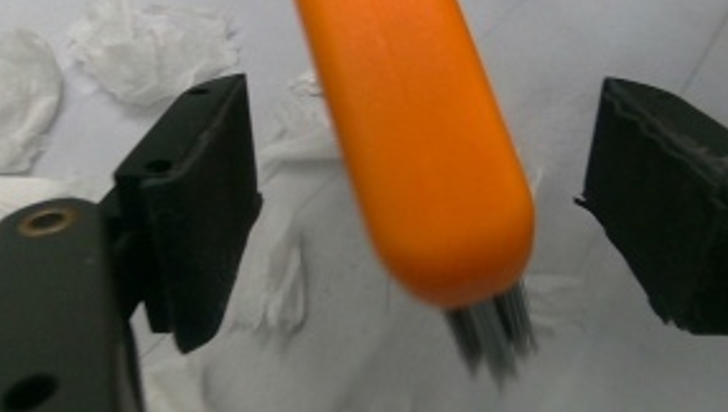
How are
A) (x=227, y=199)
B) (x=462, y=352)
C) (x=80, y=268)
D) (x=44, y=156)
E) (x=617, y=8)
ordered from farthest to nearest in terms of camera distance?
(x=617, y=8) → (x=44, y=156) → (x=462, y=352) → (x=227, y=199) → (x=80, y=268)

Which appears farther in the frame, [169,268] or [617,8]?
[617,8]

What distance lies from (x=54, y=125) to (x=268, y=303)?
0.392 ft

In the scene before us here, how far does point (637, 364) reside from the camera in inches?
6.85

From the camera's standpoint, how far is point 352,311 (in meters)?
0.183

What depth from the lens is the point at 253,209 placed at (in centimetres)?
11.2

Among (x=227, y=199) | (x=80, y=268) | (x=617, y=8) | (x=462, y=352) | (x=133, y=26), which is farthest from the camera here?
(x=617, y=8)

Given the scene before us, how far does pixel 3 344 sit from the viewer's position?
58 mm

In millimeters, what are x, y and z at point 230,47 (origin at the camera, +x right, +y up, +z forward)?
(-61, 73, 252)

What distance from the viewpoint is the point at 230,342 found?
0.568 ft

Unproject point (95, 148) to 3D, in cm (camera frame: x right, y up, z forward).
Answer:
(-10.4, 2.2, 21.7)

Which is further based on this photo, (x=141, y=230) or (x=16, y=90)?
(x=16, y=90)

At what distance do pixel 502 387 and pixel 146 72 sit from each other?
0.593ft

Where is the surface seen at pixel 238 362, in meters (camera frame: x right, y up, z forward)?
(-0.037, -0.047, 0.171)

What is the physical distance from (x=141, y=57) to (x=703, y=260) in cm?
21.8

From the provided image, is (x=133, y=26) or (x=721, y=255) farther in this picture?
(x=133, y=26)

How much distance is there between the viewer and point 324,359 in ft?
0.568

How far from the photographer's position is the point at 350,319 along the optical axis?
18.1cm

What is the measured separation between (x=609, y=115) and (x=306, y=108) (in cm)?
15.2

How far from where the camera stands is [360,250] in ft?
0.640

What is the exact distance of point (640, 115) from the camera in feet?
0.305

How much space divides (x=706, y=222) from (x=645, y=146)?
18mm

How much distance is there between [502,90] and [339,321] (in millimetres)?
131
